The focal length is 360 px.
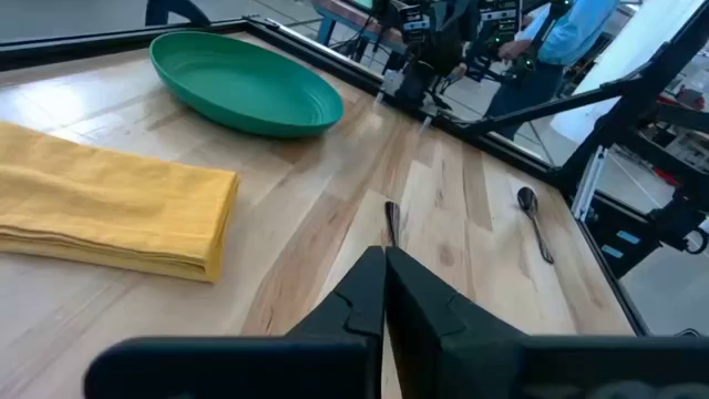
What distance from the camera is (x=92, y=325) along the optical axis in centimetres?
19.5

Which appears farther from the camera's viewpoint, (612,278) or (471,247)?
(612,278)

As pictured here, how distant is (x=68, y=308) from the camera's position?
19.7 cm

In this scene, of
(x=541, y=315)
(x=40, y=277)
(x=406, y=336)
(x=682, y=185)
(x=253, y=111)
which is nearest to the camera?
(x=406, y=336)

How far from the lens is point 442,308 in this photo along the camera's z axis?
6.7 centimetres

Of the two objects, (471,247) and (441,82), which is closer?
(471,247)

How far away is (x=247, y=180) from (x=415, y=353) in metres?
0.305

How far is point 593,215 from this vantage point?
739 millimetres

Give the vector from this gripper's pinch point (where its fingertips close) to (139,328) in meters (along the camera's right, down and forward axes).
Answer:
(-0.135, 0.053, 0.095)

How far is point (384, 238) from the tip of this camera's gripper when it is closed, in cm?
25.2

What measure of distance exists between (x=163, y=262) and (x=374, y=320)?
216 millimetres

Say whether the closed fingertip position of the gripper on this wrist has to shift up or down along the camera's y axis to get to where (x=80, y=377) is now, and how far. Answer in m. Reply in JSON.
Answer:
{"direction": "down", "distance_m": 0.067}

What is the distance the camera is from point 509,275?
39.5cm

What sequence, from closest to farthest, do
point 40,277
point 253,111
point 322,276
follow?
1. point 40,277
2. point 322,276
3. point 253,111

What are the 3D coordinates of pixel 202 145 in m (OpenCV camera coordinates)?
(-0.158, -0.058, 0.365)

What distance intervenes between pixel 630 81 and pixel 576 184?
0.198m

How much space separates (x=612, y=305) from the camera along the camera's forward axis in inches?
17.22

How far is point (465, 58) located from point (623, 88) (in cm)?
27.7

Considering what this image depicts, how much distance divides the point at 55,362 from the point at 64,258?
0.071 meters

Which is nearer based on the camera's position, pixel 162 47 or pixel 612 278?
pixel 162 47

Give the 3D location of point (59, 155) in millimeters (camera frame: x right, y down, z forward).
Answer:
(-226, -36, 269)

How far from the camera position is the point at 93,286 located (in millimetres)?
213

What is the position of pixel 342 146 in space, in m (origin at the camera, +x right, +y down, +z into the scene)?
(-0.019, -0.075, 0.486)

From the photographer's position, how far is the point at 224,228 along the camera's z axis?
0.911ft

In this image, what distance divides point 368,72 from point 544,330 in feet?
1.917

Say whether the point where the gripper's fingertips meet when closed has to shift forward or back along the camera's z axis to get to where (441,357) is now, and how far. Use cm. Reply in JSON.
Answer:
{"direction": "back", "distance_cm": 5.1}

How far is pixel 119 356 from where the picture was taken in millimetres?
34
